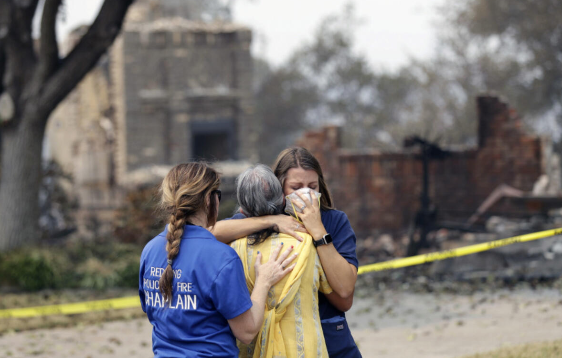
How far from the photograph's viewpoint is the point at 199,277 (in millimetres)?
5145

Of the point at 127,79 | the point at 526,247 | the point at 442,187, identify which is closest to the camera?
the point at 526,247

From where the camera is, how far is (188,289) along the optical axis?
5196 mm

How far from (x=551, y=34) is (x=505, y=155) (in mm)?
28057

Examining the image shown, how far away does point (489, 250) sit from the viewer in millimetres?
19975

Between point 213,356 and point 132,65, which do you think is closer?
point 213,356

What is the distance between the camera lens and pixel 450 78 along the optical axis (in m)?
67.2

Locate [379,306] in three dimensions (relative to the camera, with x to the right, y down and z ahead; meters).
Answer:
(1.29, 1.67, 17.45)

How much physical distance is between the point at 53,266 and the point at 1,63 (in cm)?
464

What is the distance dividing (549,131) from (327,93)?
848 inches

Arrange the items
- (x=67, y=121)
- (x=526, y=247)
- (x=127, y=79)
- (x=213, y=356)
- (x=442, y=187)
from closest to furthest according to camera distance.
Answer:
(x=213, y=356)
(x=526, y=247)
(x=442, y=187)
(x=127, y=79)
(x=67, y=121)

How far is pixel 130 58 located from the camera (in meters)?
41.0

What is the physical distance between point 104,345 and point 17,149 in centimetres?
815

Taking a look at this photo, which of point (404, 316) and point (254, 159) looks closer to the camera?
point (404, 316)

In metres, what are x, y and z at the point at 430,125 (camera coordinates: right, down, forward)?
(7.49, -2.67, 66.73)

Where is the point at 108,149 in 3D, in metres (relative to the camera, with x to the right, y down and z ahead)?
(-5.72, -0.97, 44.11)

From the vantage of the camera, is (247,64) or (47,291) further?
(247,64)

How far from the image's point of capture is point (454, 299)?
17.6 metres

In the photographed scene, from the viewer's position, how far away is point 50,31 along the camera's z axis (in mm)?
20698

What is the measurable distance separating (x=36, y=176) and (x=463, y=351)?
36.6ft

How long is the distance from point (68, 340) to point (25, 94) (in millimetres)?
7788

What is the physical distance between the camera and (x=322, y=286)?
224 inches

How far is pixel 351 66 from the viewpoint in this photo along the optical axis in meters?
75.7
